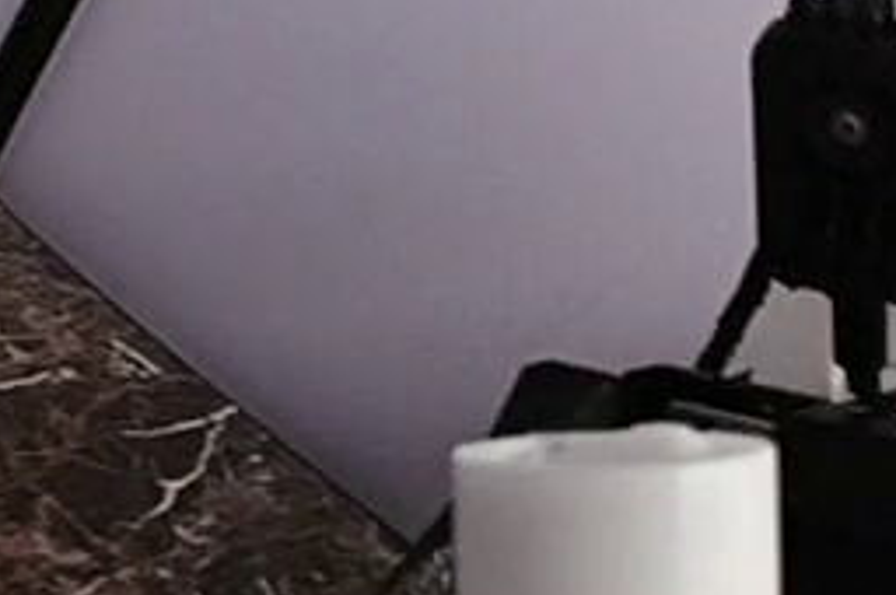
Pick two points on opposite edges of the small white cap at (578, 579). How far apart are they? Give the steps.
Real size ≈ 2.0 cm
Edge pixels: (456, 579), (778, 579)
Size in pixels = 778 - 456 = 322 px
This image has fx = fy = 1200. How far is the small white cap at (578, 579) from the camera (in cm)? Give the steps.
Depth = focal length · real size / size in pixels = 1200 · 2.0 / 322 = 7.5 cm
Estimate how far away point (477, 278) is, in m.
0.826
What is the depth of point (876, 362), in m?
0.226
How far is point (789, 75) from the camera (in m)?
0.199
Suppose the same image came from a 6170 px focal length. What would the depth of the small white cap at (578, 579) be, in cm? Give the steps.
Depth = focal length · real size / size in pixels = 6170 · 2.0 / 322 = 38.3 cm
